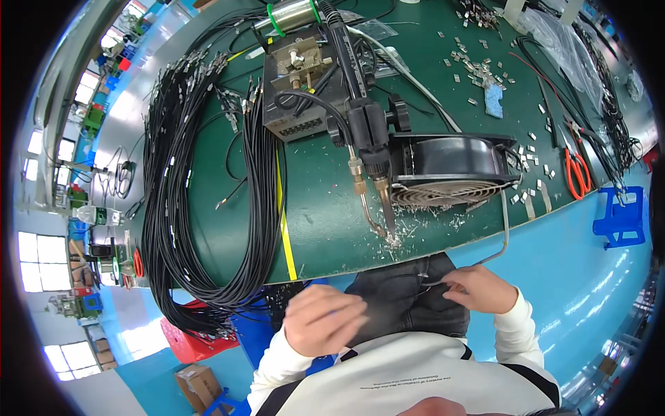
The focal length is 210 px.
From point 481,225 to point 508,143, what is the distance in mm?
130

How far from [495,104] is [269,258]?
0.41 metres

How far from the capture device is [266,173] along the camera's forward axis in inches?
11.65

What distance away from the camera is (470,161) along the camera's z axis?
0.533 feet

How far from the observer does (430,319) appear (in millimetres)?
399

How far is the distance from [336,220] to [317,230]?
28 millimetres

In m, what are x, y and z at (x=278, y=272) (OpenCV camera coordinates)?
(-0.090, 0.091, 0.289)

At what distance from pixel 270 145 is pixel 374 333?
43.2cm

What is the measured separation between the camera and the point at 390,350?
1.012ft

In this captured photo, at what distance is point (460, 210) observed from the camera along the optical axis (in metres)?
0.24

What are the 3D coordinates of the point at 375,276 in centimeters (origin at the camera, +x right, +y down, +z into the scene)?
(7.0, 13.8, 42.1)

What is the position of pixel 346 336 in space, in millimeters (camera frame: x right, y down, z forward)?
(6, 149, 219)

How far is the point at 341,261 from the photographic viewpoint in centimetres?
27.2

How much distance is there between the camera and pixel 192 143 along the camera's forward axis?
14.23 inches

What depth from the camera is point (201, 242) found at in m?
0.34

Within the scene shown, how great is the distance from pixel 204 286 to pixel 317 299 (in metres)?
0.22

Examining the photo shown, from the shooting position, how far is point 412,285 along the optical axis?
1.366 feet
